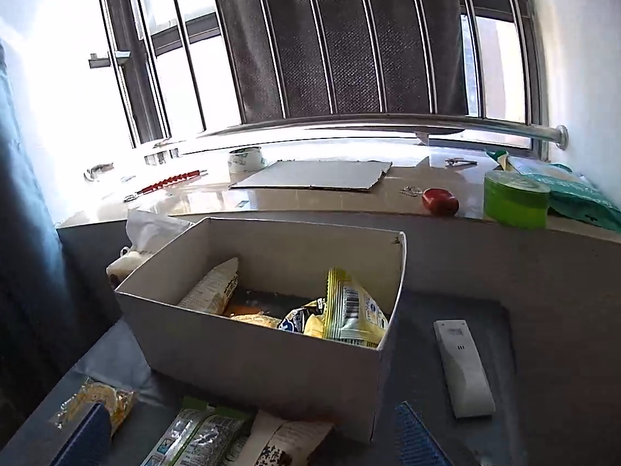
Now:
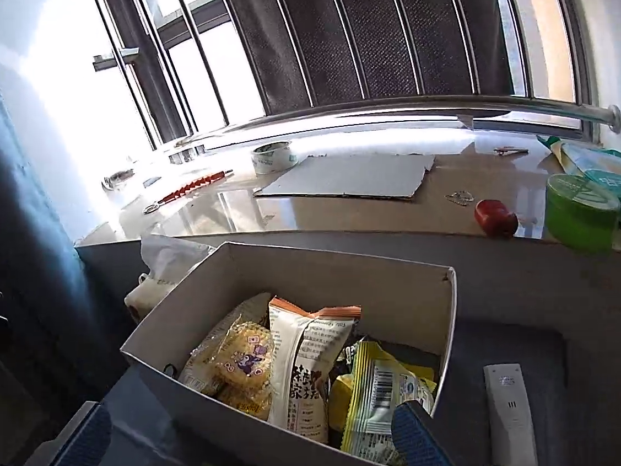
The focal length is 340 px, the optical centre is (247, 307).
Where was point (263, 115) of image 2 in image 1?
[238, 123]
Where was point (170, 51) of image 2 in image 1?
[158, 58]
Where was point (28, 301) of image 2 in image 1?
[7, 274]
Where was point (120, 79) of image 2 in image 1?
[111, 79]
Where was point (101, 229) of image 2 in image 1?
[78, 216]
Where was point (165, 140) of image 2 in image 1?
[142, 141]
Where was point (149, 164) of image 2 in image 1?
[127, 162]
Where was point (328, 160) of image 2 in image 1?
[296, 163]
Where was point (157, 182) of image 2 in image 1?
[133, 179]
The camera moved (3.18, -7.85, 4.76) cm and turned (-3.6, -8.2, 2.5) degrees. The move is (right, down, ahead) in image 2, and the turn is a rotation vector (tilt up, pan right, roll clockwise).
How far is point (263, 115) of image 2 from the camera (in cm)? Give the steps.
Match in image 1: (238, 123)
Lens distortion: too large to triangulate
Depth by eye ~ 76.0 cm
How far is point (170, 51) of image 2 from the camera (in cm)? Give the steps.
Match in image 1: (158, 58)
Lens distortion: too large to triangulate
Depth by eye ~ 76.0 cm
